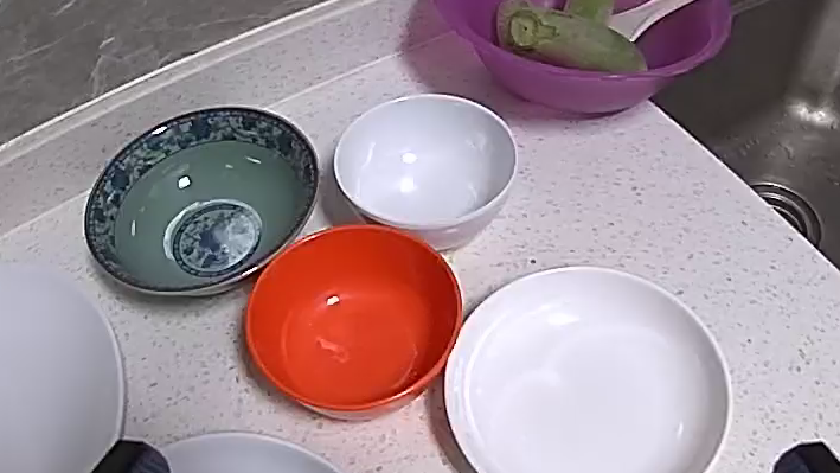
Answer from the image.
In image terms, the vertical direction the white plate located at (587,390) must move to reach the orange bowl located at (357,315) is up.
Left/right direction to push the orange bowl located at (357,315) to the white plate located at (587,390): right.
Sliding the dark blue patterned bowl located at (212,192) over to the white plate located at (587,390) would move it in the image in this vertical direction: down.
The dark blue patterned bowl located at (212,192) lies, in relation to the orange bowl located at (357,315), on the left side of it in the image.
